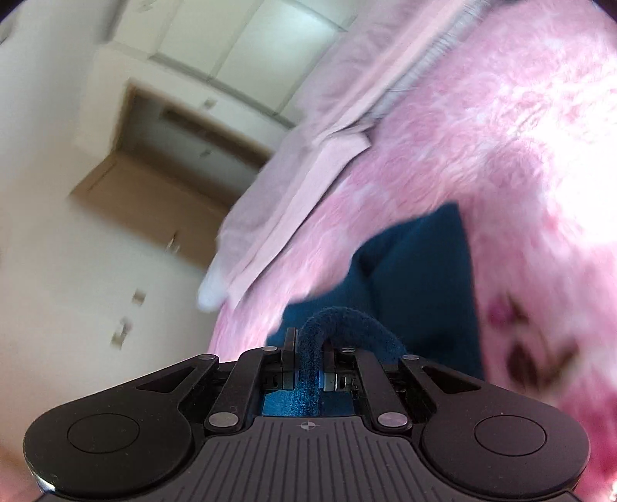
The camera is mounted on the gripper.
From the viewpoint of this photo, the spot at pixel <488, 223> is 0.3m away.
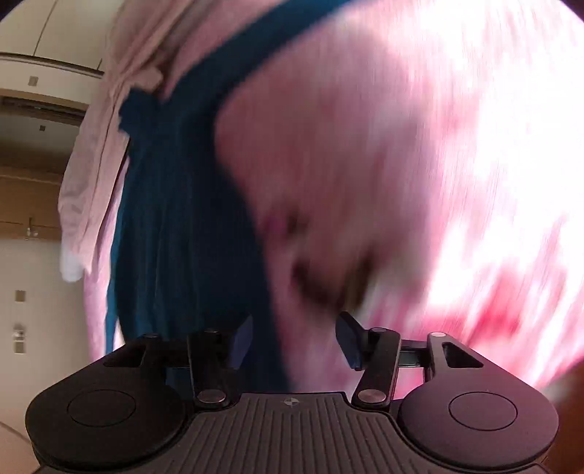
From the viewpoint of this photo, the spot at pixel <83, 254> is 0.8m away.
